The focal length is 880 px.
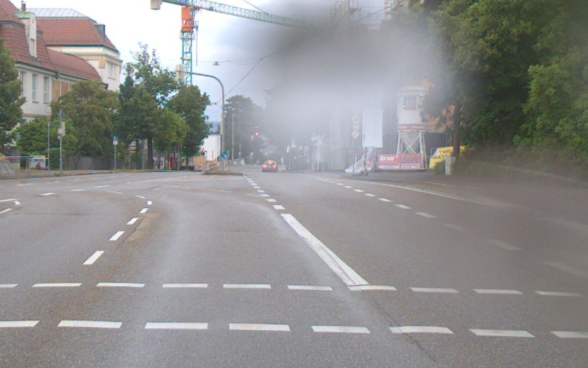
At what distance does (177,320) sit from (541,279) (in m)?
5.28

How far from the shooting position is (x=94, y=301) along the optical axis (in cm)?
856

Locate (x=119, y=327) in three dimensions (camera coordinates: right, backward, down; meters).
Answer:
(-1.46, -7.37, 1.14)

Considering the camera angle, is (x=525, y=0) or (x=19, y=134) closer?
(x=525, y=0)

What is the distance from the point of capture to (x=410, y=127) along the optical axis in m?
71.4

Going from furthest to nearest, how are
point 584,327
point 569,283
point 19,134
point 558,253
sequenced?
point 19,134
point 558,253
point 569,283
point 584,327

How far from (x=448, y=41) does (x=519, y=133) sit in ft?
16.7

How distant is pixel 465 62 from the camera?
38.5 metres

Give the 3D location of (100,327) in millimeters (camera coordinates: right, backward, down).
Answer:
(-1610, -7337, 1138)

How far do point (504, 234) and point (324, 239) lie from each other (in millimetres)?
3962

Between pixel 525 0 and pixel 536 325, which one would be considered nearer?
pixel 536 325

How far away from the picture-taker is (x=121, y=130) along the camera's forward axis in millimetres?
76650

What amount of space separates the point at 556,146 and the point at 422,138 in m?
36.2

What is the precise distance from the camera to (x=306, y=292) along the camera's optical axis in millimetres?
9472

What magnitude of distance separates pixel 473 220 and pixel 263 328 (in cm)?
1275

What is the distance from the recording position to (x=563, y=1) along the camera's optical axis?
37227 millimetres

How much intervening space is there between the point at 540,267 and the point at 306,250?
330 centimetres

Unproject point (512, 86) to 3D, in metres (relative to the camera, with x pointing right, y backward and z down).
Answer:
(10.47, -42.86, -4.48)

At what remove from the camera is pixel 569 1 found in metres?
38.0

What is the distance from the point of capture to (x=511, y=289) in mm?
9981

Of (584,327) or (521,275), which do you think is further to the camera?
(521,275)

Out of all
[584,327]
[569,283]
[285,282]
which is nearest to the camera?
[584,327]

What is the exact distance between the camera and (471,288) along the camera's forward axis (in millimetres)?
10113
